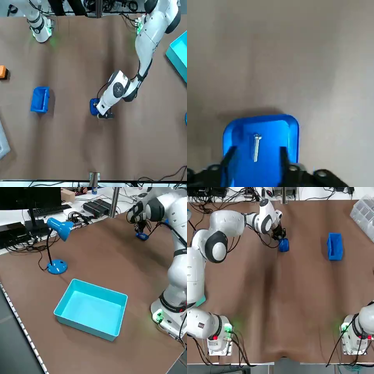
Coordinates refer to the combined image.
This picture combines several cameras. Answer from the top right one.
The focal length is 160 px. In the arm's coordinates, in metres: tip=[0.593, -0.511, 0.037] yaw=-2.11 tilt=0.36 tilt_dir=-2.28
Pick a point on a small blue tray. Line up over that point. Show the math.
Small blue tray: pixel (275, 127)
Where the gripper would land: (252, 142)
Offset right in the picture ≈ 0.029 m
Offset up in the picture ≈ 0.014 m
Picture right, in the arm's axes = (cos(yaw), sin(yaw)) = (cos(-2.11), sin(-2.11)) = (-0.513, -0.858)
Picture up, in the arm's axes = (-sin(yaw), cos(yaw)) = (0.858, -0.513)
Move = offset right × picture right + offset up × picture up = 0.029 × (-0.513, -0.858) + 0.014 × (0.858, -0.513) = (-0.003, -0.032) m
Target = tip + move = (0.593, -0.511) + (-0.003, -0.032) = (0.590, -0.543) m
Distance to move = √((-0.003)² + (-0.032)²) = 0.032 m
Lined up to begin with (within 0.02 m)? 0.032 ≥ 0.02, so no
